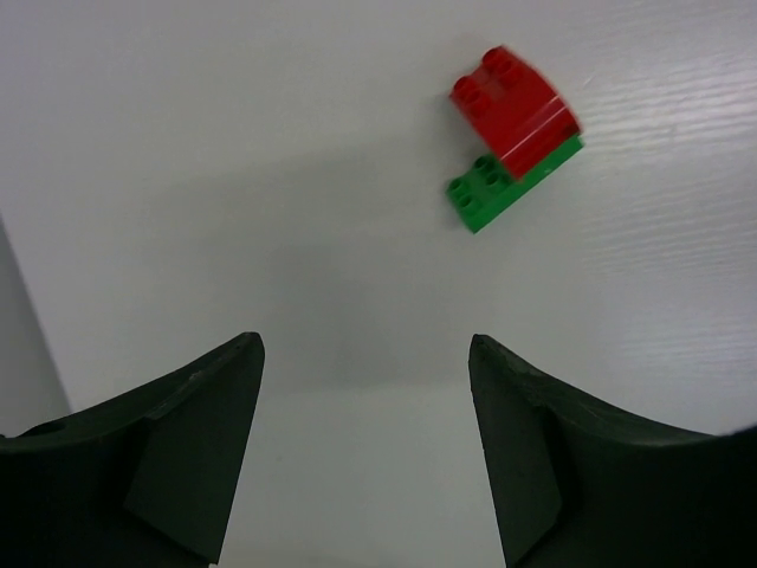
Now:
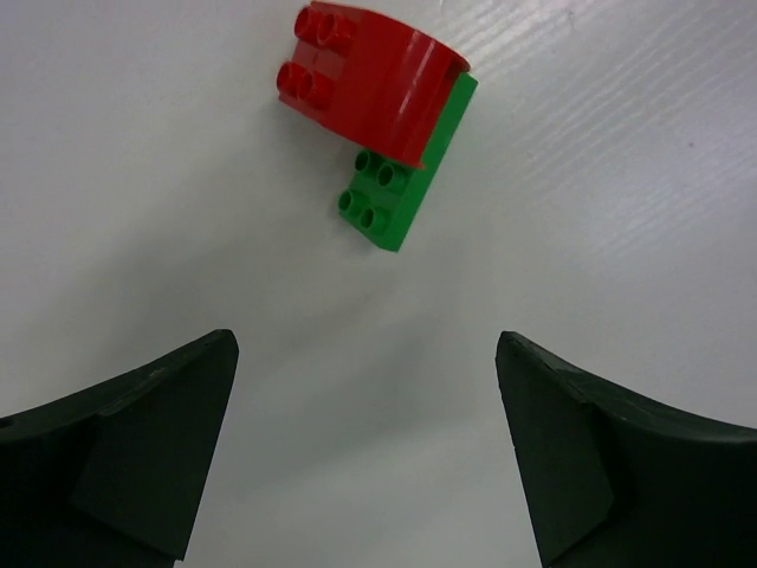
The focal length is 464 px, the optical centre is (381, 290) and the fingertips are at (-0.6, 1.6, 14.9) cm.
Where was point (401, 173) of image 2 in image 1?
[503, 181]
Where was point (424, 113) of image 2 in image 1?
[537, 148]
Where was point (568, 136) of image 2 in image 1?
[633, 214]
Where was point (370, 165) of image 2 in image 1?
[485, 167]
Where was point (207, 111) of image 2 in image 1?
[395, 82]
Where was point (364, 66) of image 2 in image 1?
[515, 102]
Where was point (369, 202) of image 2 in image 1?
[472, 191]
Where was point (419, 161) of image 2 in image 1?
[520, 177]
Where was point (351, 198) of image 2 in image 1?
[461, 184]
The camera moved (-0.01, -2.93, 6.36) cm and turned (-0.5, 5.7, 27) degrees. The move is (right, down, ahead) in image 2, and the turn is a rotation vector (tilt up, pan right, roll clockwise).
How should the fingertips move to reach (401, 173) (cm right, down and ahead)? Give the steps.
In image 1: (503, 181)
Lens distortion: small
Without the rotation = (503, 181) rotated by (0.5, -5.7, -27) degrees = (394, 146)
Shift in y = 146 - 173 = -27 px
Pixels from centre = 146 - 290 = -144 px
Depth = (focal length × move down - pixels from centre × move ahead) / shift = (464 × (-2.93) - (-144) × 6.36) / (-27) = (-1359.52 - (-915.84)) / (-27) = -443.68 / (-27) = 16.4 cm
Right of the camera = (x - centre x) × depth / focal length = (401 - 381) × 16.4 / 464 = 0.7 cm
Down from the camera = (y - centre y) × depth / focal length = (173 - 290) × 16.4 / 464 = -4.1 cm
From the fingertips = (right, down, depth) - fingertips = (0.7, -4.1, 16.4) - (-0.6, 1.6, 14.9) = (1.3, -5.7, 1.5) cm
Between the fingers? no
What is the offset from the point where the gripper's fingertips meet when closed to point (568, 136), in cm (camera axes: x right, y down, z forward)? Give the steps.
In image 1: (633, 214)
Lens distortion: small
Without the rotation = (633, 214) rotated by (0.5, -5.7, -27) degrees = (519, 122)
Shift in x = 519 - 568 = -49 px
Pixels from centre = 519 - 381 = 138 px
Depth = (focal length × move right - pixels from centre × move ahead) / shift = (464 × (-0.01) - 138 × 6.36) / (-49) = (-4.64 - 877.68) / (-49) = -882.32 / (-49) = 18.0 cm
Right of the camera = (x - centre x) × depth / focal length = (568 - 381) × 18.0 / 464 = 7.3 cm
Down from the camera = (y - centre y) × depth / focal length = (136 - 290) × 18.0 / 464 = -6.0 cm
From the fingertips = (right, down, depth) - fingertips = (7.3, -6.0, 18.0) - (-0.6, 1.6, 14.9) = (7.9, -7.6, 3.1) cm
Between the fingers? no
